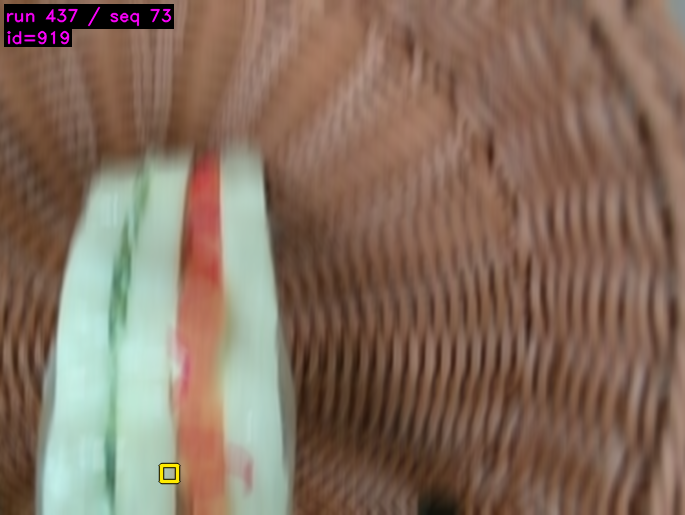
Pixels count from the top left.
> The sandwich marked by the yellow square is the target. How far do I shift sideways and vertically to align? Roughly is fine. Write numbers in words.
left one centimetre, up two centimetres
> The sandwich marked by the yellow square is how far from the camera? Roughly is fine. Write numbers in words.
fourteen centimetres
